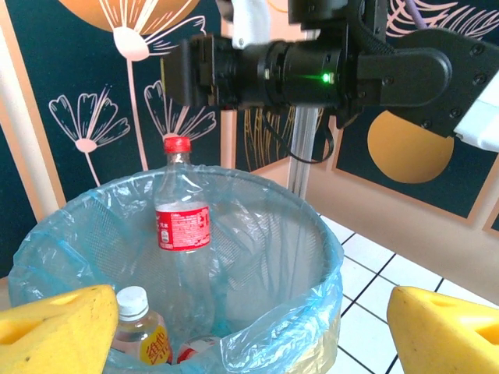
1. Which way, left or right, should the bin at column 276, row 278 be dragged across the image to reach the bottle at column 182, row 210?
left
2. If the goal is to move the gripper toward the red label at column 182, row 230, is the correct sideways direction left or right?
left
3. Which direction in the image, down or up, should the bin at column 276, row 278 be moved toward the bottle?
up
